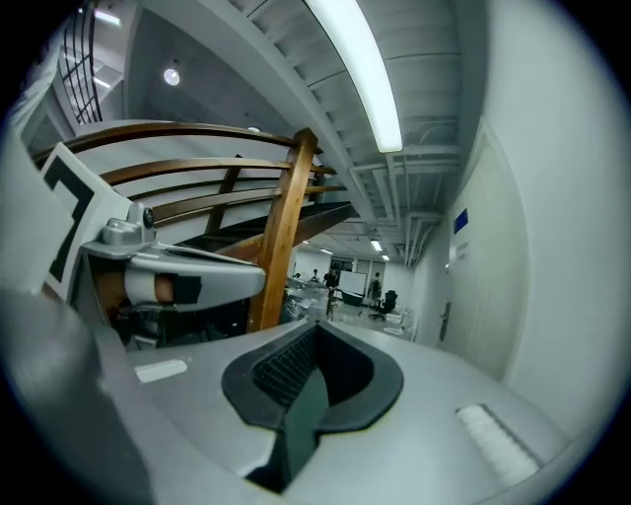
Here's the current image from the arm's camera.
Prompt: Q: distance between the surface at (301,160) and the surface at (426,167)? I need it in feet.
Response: about 3.6 ft

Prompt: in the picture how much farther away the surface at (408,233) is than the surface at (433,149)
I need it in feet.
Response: about 5.3 ft

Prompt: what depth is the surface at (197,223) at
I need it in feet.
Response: about 5.1 ft

